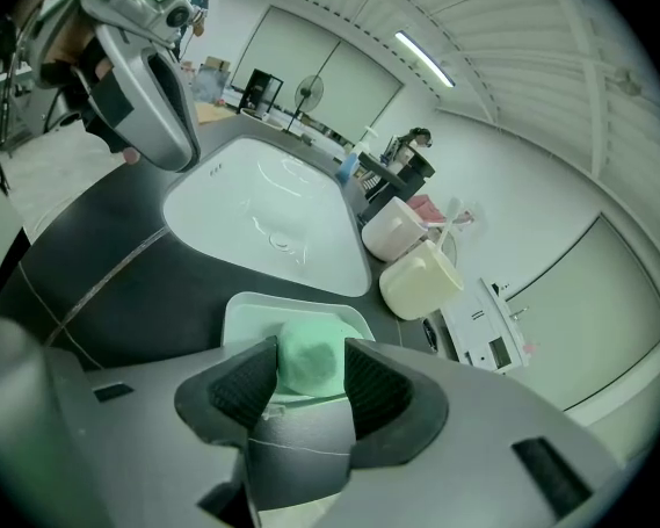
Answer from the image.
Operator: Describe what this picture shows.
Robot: A wrist-camera view of gripper jaws around a green rounded object at a tray on a dark counter, with a white basin, two mugs and another gripper-like device nearby in a bright white room.
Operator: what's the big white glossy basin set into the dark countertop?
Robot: a sink
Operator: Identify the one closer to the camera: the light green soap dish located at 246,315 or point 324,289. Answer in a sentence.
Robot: It looks like the light green soap dish located at 246,315 is nearer.
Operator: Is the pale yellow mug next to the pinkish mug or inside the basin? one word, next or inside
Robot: next
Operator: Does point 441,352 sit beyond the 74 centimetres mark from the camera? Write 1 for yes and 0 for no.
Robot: 1
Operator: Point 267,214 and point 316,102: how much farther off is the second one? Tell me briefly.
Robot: Point 316,102 is farther by 216.3 centimetres.
